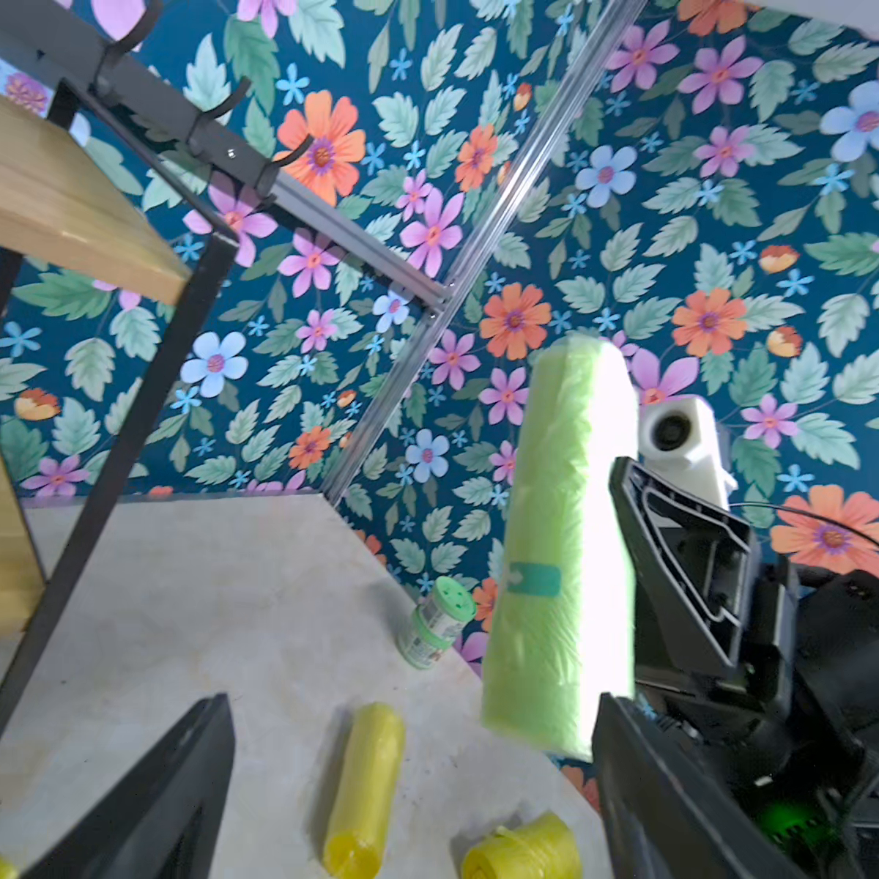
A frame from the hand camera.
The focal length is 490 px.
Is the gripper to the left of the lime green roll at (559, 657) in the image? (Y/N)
Y.

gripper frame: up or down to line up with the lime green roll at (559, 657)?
The gripper should go down.

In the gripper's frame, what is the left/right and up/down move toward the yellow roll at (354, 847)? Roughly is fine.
It's 0.05 m left and 0.37 m down in the gripper's frame.

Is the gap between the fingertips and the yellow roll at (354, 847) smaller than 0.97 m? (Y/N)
Y.

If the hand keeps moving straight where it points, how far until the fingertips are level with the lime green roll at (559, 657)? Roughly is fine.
0.04 m more.

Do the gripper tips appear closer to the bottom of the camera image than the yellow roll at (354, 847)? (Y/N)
N.

